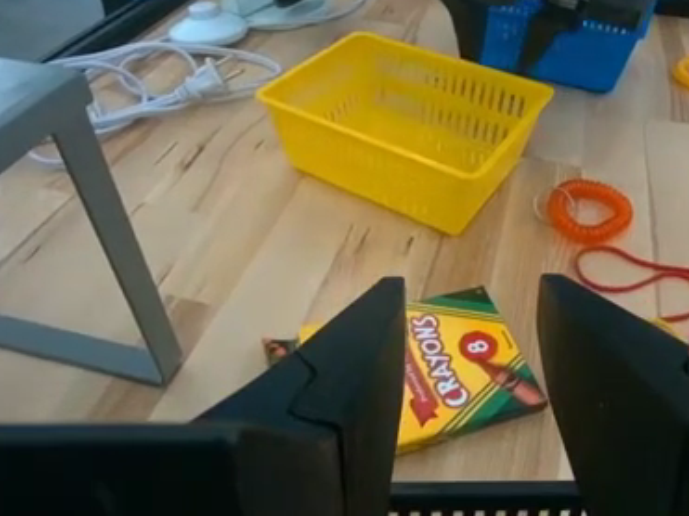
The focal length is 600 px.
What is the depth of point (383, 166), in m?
0.338
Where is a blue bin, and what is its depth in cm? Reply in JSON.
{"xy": [582, 62], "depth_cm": 47.8}
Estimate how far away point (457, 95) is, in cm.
40.9
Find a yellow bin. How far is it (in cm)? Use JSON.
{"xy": [405, 123], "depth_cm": 43.9}
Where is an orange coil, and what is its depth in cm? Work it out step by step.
Position in the image: (578, 190)
Endpoints: (551, 193), (624, 229)
Size in the image = sqrt((624 - 551)**2 + (229 - 193)**2) = 81 px
True size ~ 5.0 cm
Distance from the camera = focal length * true size / size in the image = 600 * 5.0 / 81 = 37.0 cm
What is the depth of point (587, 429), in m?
0.083
